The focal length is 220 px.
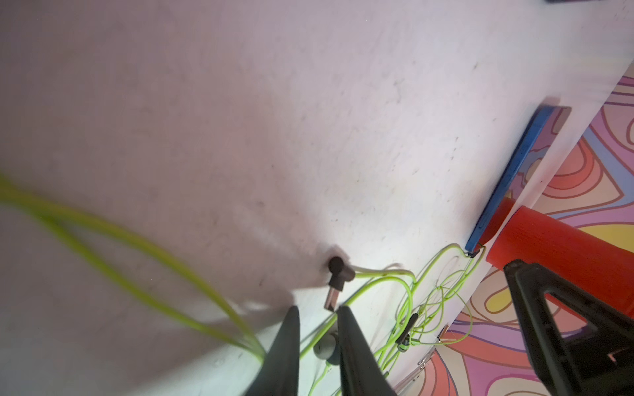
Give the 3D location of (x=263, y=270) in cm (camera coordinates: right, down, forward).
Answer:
(-1.9, 2.4, 7.6)

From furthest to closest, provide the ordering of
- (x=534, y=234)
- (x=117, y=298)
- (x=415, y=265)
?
(x=534, y=234), (x=415, y=265), (x=117, y=298)

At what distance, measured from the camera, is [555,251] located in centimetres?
30.3

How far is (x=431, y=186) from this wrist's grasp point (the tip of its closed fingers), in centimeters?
8.8

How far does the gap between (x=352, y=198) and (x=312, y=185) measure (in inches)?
0.87

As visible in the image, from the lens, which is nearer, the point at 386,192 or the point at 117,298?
the point at 117,298

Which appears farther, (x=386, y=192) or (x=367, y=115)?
(x=386, y=192)

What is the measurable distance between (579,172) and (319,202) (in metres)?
0.65

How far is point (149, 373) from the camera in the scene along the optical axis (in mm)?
67

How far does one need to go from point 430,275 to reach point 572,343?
91 mm

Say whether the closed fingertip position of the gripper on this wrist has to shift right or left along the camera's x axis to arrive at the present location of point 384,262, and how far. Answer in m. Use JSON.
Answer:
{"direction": "right", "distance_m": 0.040}

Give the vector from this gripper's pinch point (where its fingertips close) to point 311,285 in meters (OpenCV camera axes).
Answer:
(-0.003, -0.013, 0.003)

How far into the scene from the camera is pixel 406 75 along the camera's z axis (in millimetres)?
74

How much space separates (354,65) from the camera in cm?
6.1

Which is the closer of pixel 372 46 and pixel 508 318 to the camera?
pixel 372 46

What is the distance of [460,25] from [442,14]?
14mm

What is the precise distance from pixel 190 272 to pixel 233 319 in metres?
0.03

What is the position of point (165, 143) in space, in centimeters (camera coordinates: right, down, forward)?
(-3.1, -1.0, 4.4)

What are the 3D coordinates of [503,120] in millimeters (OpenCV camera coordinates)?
(121, -45, 144)

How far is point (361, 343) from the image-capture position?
0.07 meters

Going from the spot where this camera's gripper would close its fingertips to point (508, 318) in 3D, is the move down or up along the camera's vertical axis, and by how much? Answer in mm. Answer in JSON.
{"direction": "down", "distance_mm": 199}

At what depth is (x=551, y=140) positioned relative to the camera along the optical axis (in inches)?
8.72

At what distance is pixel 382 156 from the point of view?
87 mm

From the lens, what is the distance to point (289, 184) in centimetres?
6.7

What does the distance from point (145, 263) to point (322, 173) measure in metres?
0.05

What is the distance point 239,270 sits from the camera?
7.0 cm

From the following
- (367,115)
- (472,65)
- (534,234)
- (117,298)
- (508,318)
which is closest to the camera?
(117,298)
